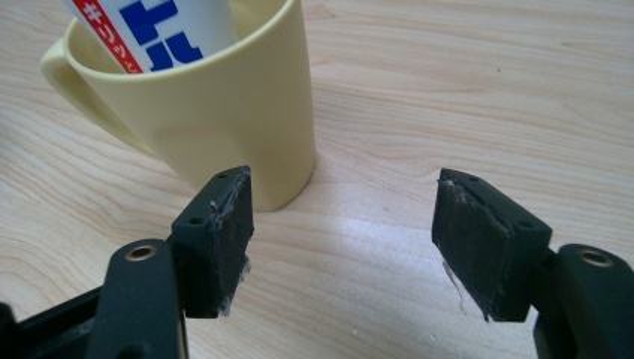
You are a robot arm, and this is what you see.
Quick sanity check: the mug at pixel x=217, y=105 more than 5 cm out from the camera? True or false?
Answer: True
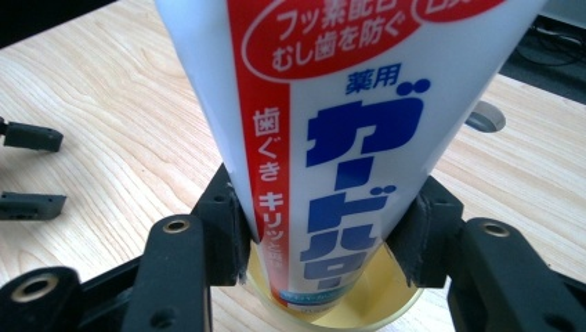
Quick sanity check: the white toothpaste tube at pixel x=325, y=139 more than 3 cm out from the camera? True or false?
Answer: True
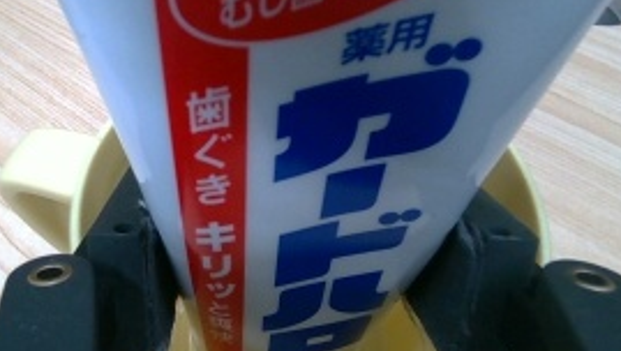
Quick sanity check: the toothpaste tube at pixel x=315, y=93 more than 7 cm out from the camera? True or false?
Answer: False
